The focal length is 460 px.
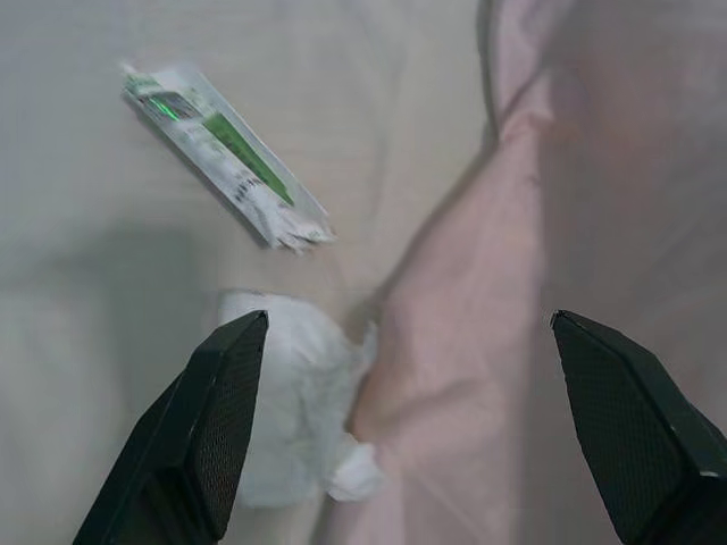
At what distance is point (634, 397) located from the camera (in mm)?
76

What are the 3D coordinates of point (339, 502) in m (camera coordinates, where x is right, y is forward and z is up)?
(-0.010, 0.169, -0.085)

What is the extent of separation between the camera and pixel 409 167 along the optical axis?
249 mm

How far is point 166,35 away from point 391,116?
0.449 ft

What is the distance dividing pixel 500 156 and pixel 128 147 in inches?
7.49

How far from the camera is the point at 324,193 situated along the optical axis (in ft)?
0.775

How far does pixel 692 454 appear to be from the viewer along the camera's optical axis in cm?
6.4

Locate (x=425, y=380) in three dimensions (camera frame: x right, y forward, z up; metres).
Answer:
(0.024, 0.186, -0.045)

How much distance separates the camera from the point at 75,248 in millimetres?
204

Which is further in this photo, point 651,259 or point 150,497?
point 651,259

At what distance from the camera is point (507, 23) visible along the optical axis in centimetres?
28.4

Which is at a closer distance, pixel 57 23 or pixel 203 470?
pixel 203 470

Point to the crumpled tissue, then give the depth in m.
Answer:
(297, 396), 0.179 m

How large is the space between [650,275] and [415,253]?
3.84 inches

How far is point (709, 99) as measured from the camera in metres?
0.175

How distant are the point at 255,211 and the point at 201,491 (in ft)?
0.500

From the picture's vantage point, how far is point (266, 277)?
0.690 feet

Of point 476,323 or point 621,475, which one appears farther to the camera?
point 476,323
